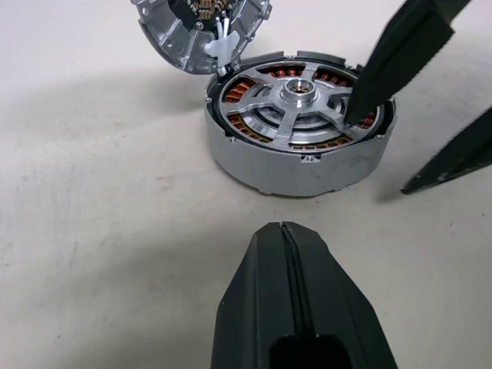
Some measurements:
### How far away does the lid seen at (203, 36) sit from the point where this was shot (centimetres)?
about 16.6 cm

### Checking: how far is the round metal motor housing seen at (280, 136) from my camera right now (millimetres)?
about 154 mm

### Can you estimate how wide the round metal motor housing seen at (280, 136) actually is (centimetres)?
about 8.7 cm

